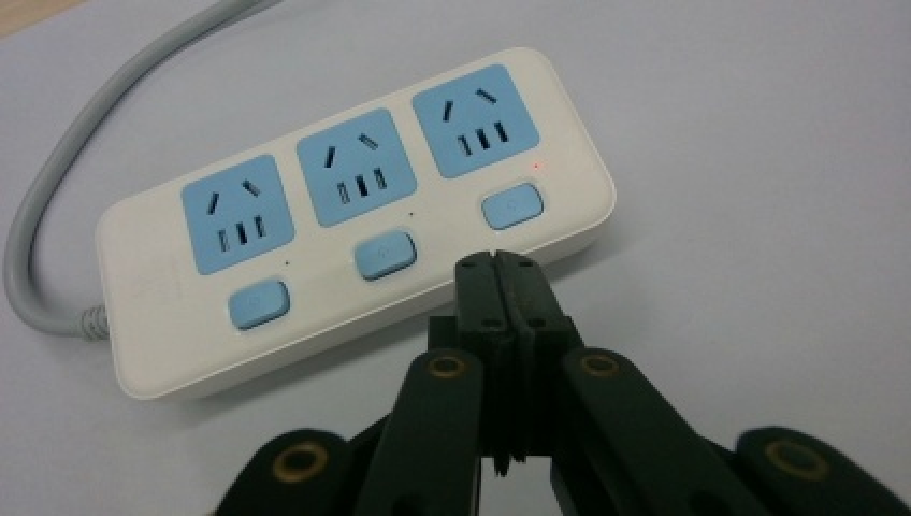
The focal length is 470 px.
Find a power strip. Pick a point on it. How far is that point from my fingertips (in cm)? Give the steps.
Where the fingertips would meet: at (495, 289), depth: about 11.4 cm
Power strip: at (293, 248), depth: about 14.8 cm
Ahead = object depth - fingertip depth = 14.8 - 11.4 = 3.4 cm
Right of the fingertips: about -6.1 cm
Down from the fingertips: about -1.1 cm
Distance = sqrt(ahead^2 + right^2 + down^2) = sqrt(3.4^2 + (-6.1)^2 + (-1.1)^2) = 7.1 cm
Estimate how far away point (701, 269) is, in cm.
16.3
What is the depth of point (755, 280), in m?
0.16
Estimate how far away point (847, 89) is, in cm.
17.6
